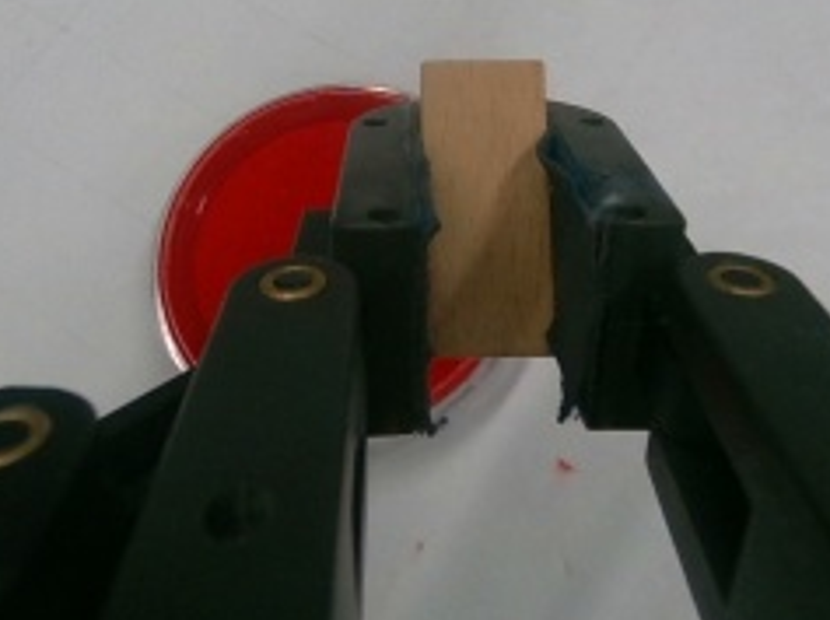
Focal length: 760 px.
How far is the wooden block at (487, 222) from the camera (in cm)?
10.1
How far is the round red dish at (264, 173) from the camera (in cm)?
16.3
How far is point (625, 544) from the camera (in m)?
0.153
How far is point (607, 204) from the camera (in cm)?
8.3
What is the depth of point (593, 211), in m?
0.083
